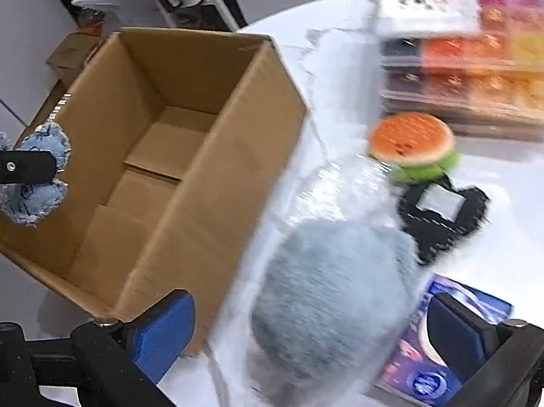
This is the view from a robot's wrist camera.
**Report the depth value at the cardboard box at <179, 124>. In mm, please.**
408

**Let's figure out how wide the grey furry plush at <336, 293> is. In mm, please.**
77

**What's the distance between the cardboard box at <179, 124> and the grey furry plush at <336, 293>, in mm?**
252

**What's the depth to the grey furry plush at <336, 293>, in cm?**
22.0

